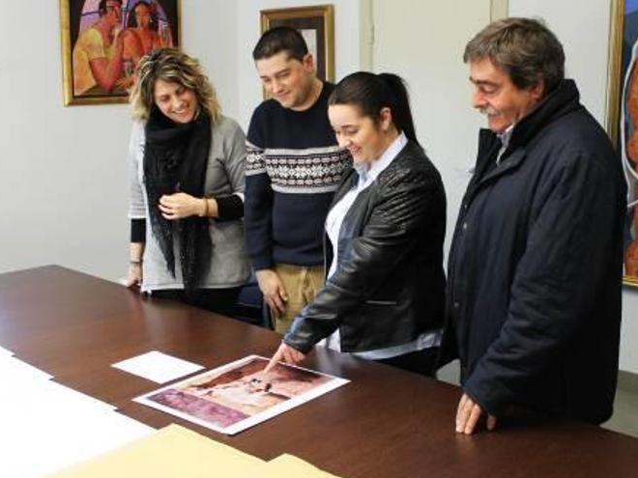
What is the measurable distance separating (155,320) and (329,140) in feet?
2.16

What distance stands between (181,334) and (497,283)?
809 mm

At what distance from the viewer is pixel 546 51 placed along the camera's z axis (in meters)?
1.37

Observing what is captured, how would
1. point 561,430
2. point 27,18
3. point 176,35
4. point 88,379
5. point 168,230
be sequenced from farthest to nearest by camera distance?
point 176,35, point 27,18, point 168,230, point 88,379, point 561,430

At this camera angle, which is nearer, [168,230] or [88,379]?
[88,379]

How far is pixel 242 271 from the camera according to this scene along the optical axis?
2.33 metres

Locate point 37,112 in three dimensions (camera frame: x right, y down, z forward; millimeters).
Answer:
(-1385, -622, 3817)

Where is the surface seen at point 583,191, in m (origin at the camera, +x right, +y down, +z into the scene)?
(0.44, -0.08, 1.28)

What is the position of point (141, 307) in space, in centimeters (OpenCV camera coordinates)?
(-49, 19, 213)

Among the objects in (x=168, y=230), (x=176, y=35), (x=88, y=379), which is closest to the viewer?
(x=88, y=379)

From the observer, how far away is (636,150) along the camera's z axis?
3216 mm

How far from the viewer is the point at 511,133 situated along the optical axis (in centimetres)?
145

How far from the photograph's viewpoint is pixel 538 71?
1.38m

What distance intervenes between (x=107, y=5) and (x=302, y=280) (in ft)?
8.12

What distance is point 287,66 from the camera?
6.70 ft

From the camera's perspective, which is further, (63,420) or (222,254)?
(222,254)

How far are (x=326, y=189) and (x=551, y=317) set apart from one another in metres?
0.94

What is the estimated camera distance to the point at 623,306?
339 cm

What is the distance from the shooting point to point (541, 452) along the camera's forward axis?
1241mm

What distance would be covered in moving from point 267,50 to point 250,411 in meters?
1.04

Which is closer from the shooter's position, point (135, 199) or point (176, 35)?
point (135, 199)

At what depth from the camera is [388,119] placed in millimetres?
1741

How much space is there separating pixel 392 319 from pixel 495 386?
43cm
